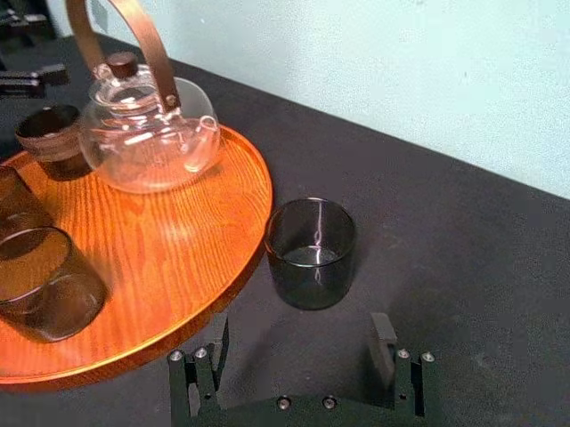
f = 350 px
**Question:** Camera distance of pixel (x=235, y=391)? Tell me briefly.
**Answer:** It's roughly 23.1 cm from the lens.

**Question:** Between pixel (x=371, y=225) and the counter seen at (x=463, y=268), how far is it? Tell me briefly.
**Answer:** Roughly 8.4 cm in a straight line.

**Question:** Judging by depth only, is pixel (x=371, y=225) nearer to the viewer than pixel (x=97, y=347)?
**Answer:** No

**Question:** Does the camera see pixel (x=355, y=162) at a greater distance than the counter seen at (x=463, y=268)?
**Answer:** Yes

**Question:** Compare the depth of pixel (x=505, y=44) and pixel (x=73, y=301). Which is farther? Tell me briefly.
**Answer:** Pixel (x=505, y=44).

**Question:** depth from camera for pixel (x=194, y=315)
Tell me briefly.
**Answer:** Around 24.8 cm.

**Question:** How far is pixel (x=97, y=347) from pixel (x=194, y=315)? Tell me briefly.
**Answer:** 7.9 cm or so.

